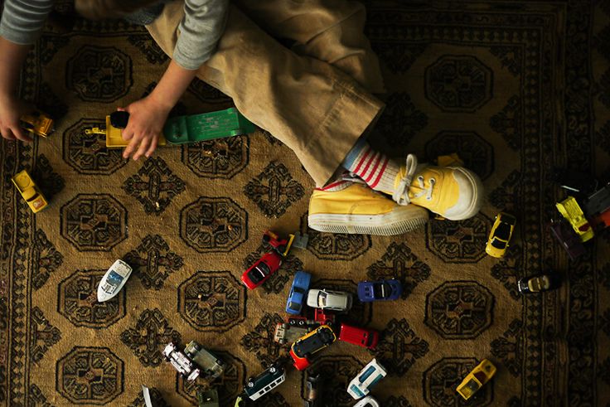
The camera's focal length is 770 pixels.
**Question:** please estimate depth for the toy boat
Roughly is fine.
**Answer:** Approximately 1.2 m.

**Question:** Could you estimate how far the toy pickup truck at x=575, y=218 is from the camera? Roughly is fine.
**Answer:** Approximately 1.2 m.

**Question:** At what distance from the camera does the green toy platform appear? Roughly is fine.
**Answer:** Approximately 1.2 m.

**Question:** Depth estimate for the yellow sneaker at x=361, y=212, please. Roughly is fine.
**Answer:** Approximately 1.2 m.

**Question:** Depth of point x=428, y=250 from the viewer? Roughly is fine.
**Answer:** Approximately 1.2 m.

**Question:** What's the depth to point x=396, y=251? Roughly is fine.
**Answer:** Approximately 1.2 m.

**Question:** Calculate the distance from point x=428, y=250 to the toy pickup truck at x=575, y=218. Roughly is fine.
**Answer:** Approximately 0.2 m.

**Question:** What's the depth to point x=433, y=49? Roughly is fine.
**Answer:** Approximately 1.2 m.

